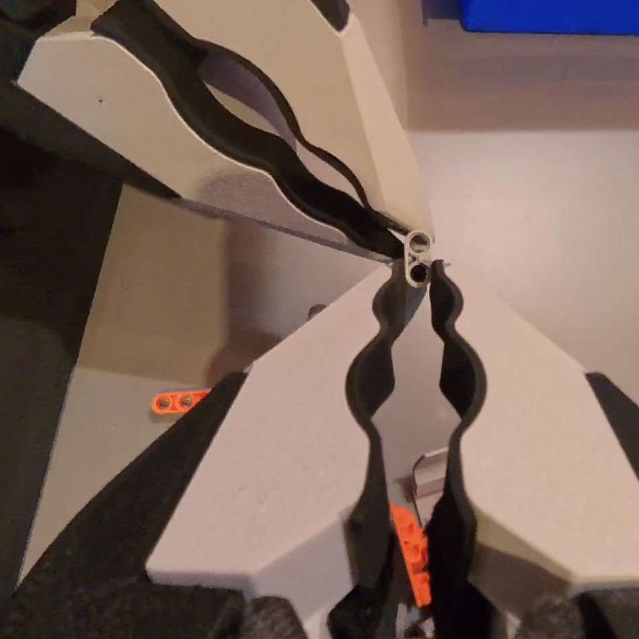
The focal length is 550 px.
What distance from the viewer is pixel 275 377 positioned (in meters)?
0.095

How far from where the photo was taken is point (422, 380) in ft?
0.732

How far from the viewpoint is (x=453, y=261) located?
23.3 centimetres

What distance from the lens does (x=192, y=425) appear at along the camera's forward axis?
0.088 meters

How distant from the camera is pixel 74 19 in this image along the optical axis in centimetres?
13.5

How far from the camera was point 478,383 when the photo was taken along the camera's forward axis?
0.089 metres

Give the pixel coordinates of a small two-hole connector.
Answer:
[417,258]

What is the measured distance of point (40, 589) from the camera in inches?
2.69

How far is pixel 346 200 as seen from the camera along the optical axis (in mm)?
156
